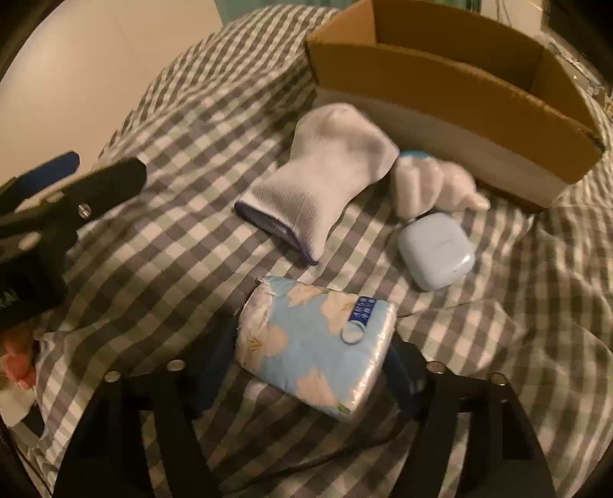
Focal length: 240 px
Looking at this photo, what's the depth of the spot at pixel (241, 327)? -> approx. 4.2 inches
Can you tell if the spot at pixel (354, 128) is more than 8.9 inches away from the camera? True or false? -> false
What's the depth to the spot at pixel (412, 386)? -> approx. 2.6 inches
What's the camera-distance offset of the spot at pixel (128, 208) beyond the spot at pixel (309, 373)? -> approx. 1.1 inches
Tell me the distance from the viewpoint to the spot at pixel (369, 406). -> approx. 3.8 inches
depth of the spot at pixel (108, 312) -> approx. 3.4 inches
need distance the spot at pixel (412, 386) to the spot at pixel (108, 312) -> approx. 5.4 inches
